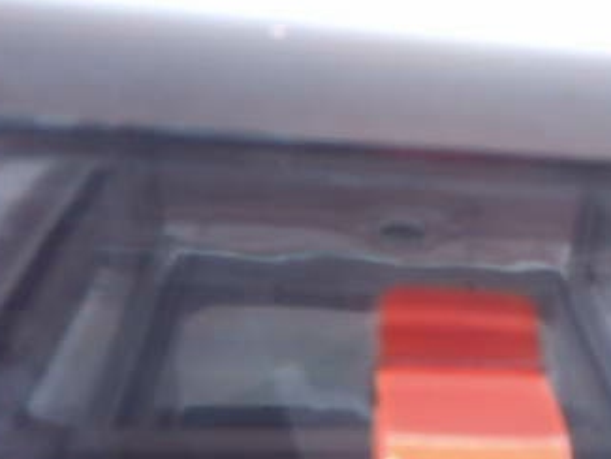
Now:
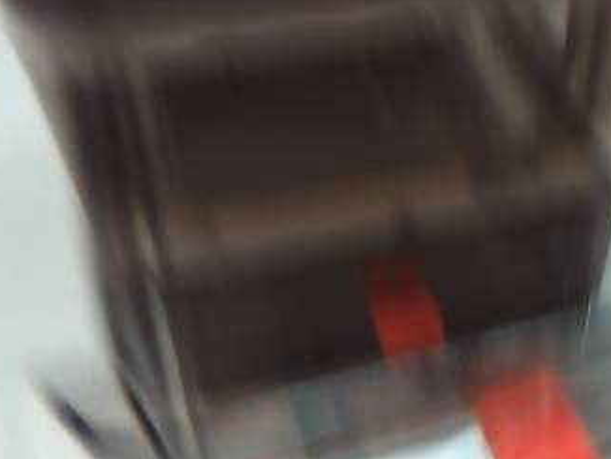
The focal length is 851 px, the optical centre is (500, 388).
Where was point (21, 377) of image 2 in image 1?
out of view
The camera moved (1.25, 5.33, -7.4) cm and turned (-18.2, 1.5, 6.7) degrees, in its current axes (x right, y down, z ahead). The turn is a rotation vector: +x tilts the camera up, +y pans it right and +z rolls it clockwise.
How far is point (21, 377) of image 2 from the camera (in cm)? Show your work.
In image 1: out of view, so can't triangulate
Depth ~ 24.8 cm
